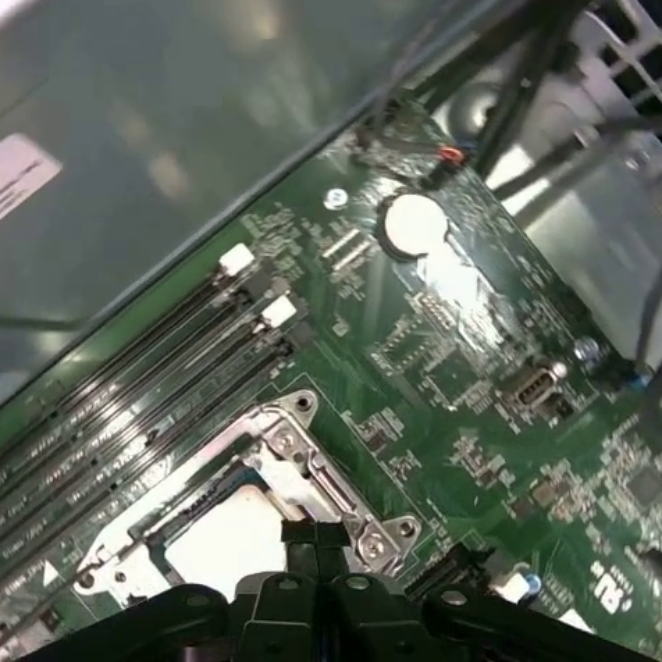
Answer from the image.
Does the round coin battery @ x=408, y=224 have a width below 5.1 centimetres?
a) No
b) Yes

b)

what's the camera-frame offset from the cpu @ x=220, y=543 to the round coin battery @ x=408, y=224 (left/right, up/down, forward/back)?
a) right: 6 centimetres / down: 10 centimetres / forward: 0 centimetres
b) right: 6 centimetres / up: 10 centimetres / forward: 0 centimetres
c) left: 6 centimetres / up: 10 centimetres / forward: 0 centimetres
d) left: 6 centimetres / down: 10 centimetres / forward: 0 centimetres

b)

